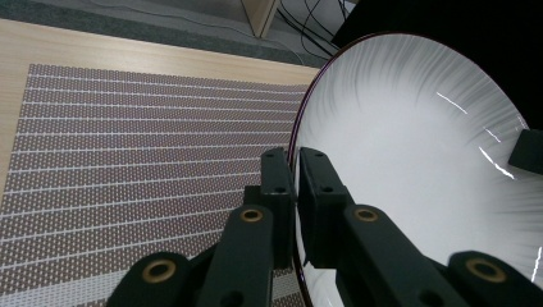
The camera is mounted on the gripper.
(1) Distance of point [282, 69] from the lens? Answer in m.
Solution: 0.306 meters
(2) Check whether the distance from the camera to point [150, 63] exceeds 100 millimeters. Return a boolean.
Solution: true
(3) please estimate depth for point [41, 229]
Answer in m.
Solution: 0.138 meters
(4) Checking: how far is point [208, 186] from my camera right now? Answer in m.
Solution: 0.188 meters
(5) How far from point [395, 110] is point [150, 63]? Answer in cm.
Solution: 19.7 centimeters
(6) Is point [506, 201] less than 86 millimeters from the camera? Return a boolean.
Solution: false
